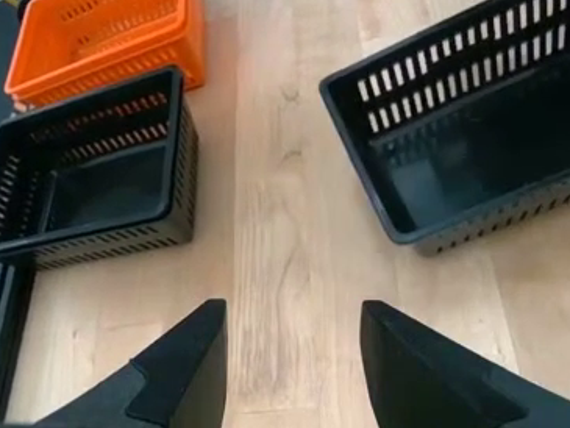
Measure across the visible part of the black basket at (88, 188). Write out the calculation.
Real span ≈ 11.3 cm
Edges: (61, 104), (92, 260)
Apparent span = √((92 − 61)² + (260 − 104)²) = 159 px
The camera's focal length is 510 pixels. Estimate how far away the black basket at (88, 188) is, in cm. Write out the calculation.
Depth = focal length × real span ÷ apparent span = 510 × 11.3 ÷ 159 = 36.2 cm
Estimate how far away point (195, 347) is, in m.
0.08
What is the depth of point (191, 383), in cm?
7.3
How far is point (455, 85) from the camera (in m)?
0.30
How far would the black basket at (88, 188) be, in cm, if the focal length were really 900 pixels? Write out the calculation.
Depth = focal length × real span ÷ apparent span = 900 × 11.3 ÷ 159 = 64.0 cm
